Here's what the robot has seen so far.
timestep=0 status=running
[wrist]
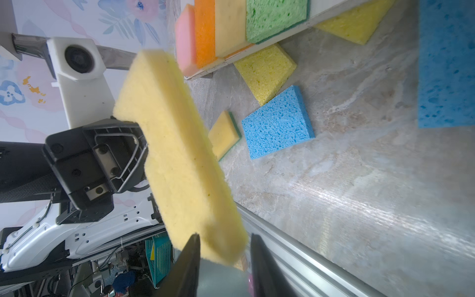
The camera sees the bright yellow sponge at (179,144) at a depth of 9.2 centimeters.
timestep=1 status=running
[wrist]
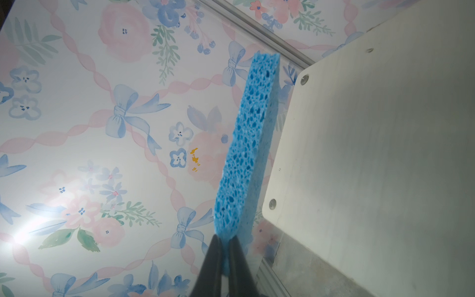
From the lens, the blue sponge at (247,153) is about 9.5 centimeters away.
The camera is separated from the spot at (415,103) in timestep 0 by 15.9 centimeters.
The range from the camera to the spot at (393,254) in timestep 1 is 9.7 centimeters.
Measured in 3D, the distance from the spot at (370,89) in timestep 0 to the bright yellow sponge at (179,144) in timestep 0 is 21.5 centimeters.
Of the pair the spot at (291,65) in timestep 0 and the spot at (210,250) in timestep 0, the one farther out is the spot at (291,65) in timestep 0.
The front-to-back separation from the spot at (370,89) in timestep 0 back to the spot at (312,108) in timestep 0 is 5.3 centimeters.
